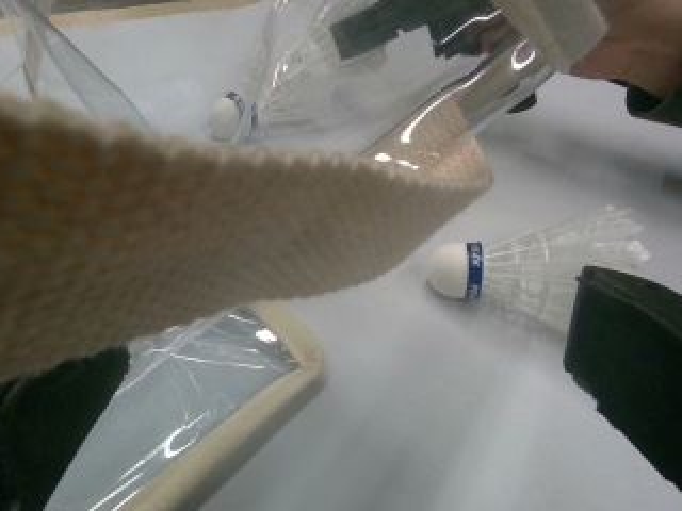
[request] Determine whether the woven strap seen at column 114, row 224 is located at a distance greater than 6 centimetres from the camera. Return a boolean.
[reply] false
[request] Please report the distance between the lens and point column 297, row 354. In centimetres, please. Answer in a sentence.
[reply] The distance from the camera to point column 297, row 354 is 17.8 centimetres.
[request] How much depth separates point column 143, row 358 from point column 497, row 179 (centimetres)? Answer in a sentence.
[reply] The distance from the camera to point column 497, row 179 minus the distance to point column 143, row 358 comes out to 16.6 centimetres.
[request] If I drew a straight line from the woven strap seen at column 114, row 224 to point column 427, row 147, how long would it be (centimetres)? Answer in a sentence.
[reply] Measured in 3D, the distance from the woven strap seen at column 114, row 224 to point column 427, row 147 is 9.7 centimetres.
